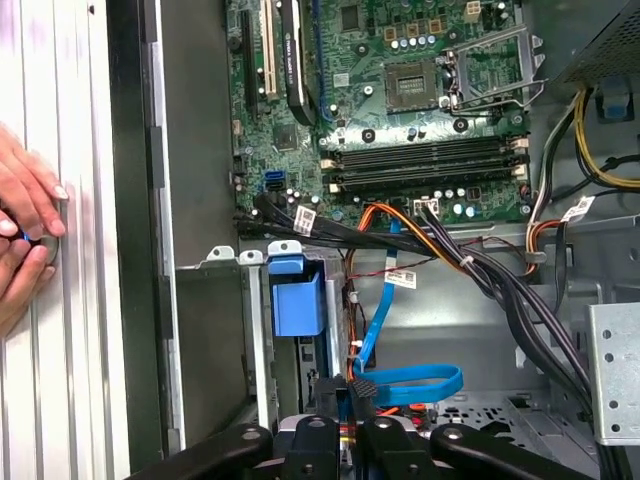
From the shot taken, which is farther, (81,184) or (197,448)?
(81,184)

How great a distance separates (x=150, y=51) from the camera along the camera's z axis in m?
0.21

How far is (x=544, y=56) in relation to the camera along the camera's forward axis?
28.9cm

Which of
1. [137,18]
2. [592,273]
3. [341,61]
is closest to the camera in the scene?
[137,18]

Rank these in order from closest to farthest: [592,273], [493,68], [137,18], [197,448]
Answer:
[197,448]
[137,18]
[592,273]
[493,68]

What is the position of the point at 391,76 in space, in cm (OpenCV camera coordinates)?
(6.3, -14.5, 33.7)

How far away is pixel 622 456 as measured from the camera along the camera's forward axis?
0.19 meters

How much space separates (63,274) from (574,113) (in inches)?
19.30

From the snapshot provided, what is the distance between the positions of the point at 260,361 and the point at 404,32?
29.5 cm

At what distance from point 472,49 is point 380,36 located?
0.08 meters

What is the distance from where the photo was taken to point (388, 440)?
0.11 meters

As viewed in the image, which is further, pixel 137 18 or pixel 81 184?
pixel 81 184

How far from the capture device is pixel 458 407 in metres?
0.33

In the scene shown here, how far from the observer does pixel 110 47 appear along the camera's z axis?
0.20 metres

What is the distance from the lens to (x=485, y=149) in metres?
0.32

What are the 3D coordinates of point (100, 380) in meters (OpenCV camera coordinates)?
(-0.220, 0.136, 0.397)

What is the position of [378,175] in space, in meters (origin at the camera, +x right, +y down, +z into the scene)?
(0.050, -0.058, 0.330)

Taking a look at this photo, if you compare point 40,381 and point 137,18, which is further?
point 40,381

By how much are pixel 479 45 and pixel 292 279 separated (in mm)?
251

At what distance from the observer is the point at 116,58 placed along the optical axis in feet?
0.66

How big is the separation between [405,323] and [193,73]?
0.853 feet

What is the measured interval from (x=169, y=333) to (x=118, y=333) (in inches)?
9.27

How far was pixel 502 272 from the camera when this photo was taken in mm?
260
